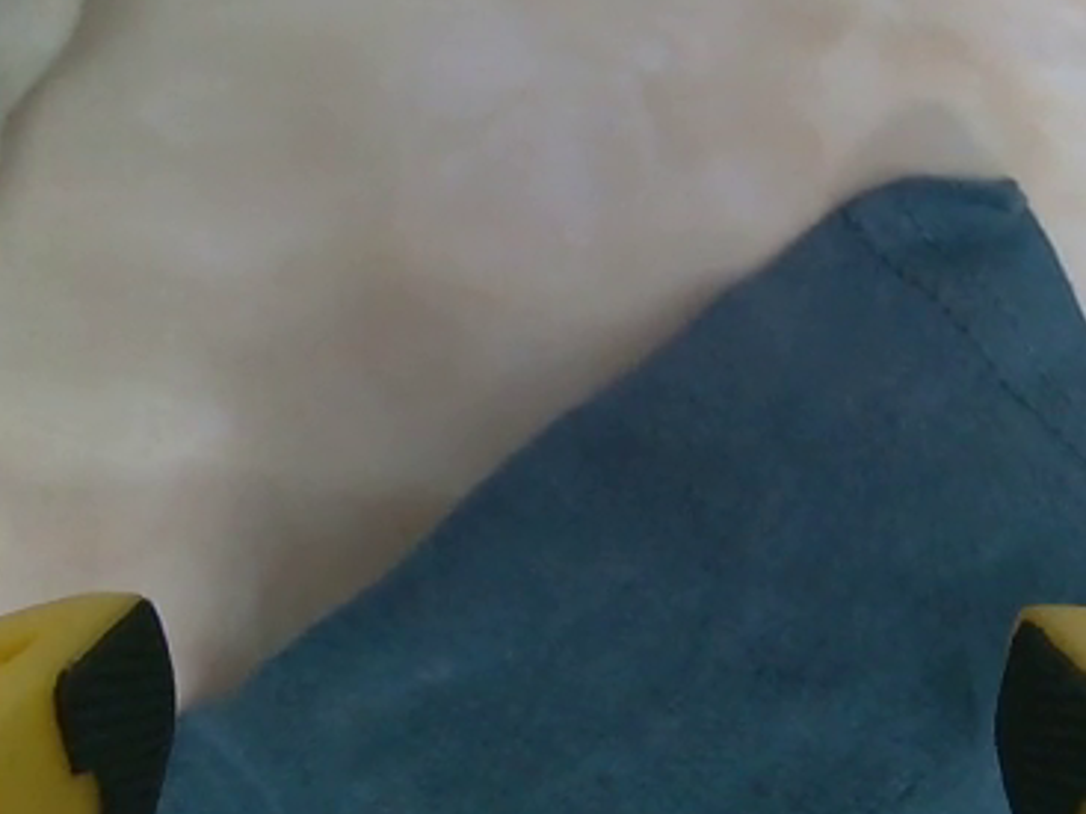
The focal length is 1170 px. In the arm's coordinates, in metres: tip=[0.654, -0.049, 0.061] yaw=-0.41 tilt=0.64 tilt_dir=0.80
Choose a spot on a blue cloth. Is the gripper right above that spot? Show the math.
Blue cloth: pixel (670, 691)
Spot straight below the gripper: (505, 594)
Offset right in the picture ≈ 0.018 m
Offset up in the picture ≈ -0.011 m
Picture right, in the arm's axes = (cos(yaw), sin(yaw)) = (cos(-0.41), sin(-0.41)) = (0.917, -0.399)
Picture up, in the arm's axes = (-sin(yaw), cos(yaw)) = (0.399, 0.917)
Move = offset right × picture right + offset up × picture up = 0.018 × (0.917, -0.399) + (-0.011) × (0.399, 0.917) = (0.012, -0.017) m
New position = tip + move = (0.654, -0.049) + (0.012, -0.017) = (0.666, -0.066) m
Length of the move = √(0.012² + (-0.017)²) = 0.021 m
Lined up (within 0.02 m)? 0.021 ≥ 0.02, so no
